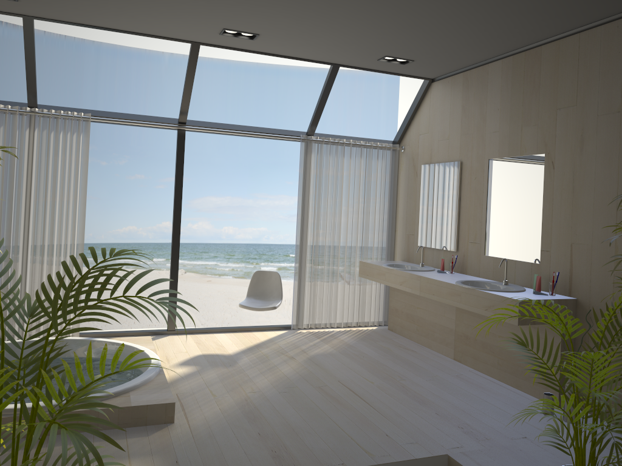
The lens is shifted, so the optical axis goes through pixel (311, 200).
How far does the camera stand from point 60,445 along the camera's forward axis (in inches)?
113

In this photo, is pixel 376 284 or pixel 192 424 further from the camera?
pixel 376 284

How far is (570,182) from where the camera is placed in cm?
397

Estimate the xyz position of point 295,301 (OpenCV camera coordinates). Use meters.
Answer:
(-0.17, 1.08, 5.73)

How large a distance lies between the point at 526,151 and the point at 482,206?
27.1 inches

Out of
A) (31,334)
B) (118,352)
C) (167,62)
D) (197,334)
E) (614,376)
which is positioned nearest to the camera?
(118,352)

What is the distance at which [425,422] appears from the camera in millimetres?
3443

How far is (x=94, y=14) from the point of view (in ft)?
13.7

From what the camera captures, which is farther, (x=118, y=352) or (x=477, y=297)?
(x=477, y=297)

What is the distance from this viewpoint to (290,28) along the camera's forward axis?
4.29 metres

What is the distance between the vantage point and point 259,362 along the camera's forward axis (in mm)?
4558

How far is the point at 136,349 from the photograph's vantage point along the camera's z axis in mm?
4250

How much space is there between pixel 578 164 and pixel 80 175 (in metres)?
4.22

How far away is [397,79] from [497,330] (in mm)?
12848

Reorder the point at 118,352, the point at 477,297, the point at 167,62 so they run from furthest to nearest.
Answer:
the point at 167,62
the point at 477,297
the point at 118,352

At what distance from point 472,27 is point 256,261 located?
12.6 m

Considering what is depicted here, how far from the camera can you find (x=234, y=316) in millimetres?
15811

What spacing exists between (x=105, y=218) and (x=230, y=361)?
11.3m

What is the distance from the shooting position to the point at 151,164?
15.2m

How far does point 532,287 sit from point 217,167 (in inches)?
488

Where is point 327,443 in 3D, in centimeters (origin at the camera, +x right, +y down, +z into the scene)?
(9, 138, 306)

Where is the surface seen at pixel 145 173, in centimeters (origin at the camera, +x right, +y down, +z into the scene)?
(-465, -77, 1511)

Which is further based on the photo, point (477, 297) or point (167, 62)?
point (167, 62)
